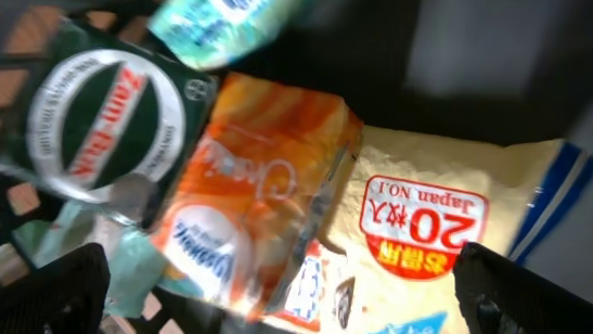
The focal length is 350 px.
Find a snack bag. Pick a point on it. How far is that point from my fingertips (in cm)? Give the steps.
Where the fingertips would meet: at (273, 263), depth ≈ 9.5 cm
Snack bag: at (259, 183), depth ≈ 11.5 cm
Forward = object depth − fingertip depth = 11.5 − 9.5 = 2.0 cm
Right of the fingertips ≈ -0.5 cm
Down from the fingertips ≈ -1.9 cm
Straight-line distance = √(forward² + right² + down²) = √(2.0² + (-0.5)² + (-1.9)²) = 2.8 cm
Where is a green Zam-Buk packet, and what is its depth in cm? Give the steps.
Location: (110, 126)
Edge pixels: (32, 93), (185, 158)
Span in the image = √((185 − 32)² + (158 − 93)²) = 166 px
Actual span ≈ 6.4 cm
Depth = focal length × actual span / span in the image = 350 × 6.4 / 166 = 13.5 cm
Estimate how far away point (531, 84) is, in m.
0.132
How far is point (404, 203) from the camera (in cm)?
12.5
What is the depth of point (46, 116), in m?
0.132
